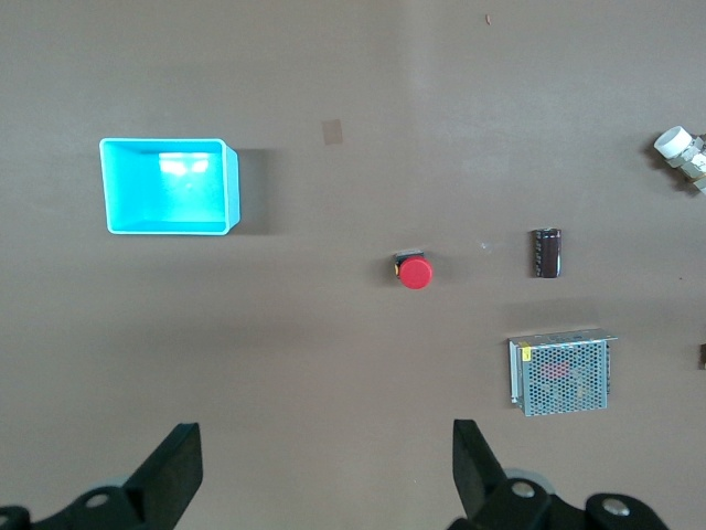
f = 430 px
1. Specify the displacement of the fingertips to the red cap, resolved along the gripper's left-right, up-down and forward-back axes. Answer in a sentence.
The move that takes the tool tip to the red cap, in its own frame, is 7.8 centimeters to the right, 3.3 centimeters up and 33.7 centimeters forward.
